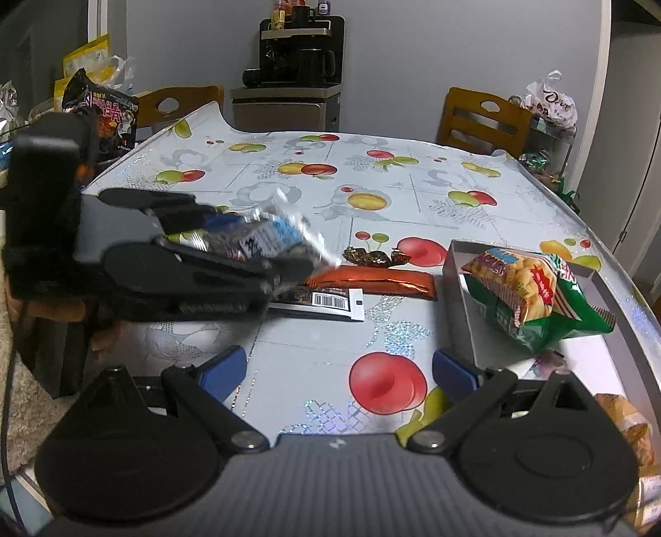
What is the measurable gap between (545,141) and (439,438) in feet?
5.344

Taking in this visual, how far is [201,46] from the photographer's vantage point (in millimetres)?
1198

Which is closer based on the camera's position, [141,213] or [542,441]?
[542,441]

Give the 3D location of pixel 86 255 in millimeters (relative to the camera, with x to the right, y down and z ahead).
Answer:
(-113, -9, 106)

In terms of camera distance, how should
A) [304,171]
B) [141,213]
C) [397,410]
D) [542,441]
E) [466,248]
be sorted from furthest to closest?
[304,171] > [466,248] > [397,410] > [141,213] > [542,441]

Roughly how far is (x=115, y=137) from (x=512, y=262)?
750 mm

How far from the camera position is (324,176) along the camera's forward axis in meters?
0.488

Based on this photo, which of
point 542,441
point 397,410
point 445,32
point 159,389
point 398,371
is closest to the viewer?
point 542,441

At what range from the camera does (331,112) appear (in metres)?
1.208

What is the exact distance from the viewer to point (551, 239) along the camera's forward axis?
376 mm

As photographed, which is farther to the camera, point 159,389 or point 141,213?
point 141,213

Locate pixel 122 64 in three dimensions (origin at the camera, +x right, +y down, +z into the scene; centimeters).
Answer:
(-59.4, -58.8, 54.4)

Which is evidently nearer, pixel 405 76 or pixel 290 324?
pixel 290 324

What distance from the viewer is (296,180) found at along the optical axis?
0.472m

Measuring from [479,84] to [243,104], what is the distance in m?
1.087

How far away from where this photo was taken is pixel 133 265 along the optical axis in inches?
4.69

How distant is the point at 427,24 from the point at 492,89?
1.442 ft

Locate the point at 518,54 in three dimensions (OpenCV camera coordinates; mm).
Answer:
(875, -1055, 983)

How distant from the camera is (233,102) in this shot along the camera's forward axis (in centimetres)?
110.0

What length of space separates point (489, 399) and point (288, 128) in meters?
1.243

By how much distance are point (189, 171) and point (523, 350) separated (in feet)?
1.920

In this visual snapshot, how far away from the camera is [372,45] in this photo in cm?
114.7

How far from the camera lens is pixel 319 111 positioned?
1072mm
